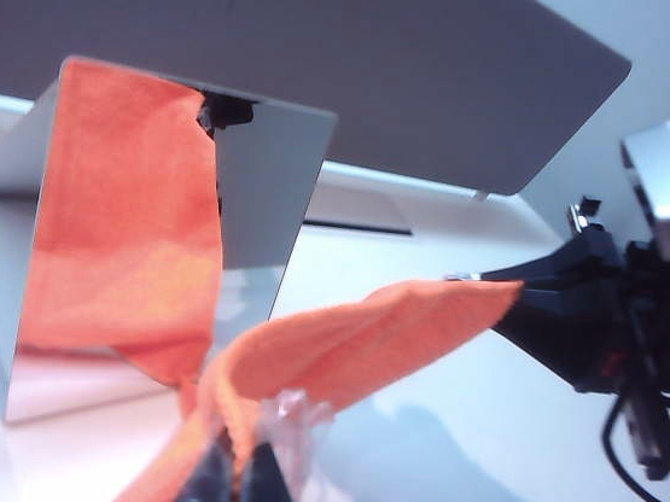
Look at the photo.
Can the hand, opened 6.6 cm, get around the cloth @ (127, 264)?
a. No
b. Yes
a. No
the depth at the cloth @ (127, 264)?
a. 34.6 cm
b. 71.0 cm
c. 145.7 cm
d. 298.8 cm
a. 34.6 cm
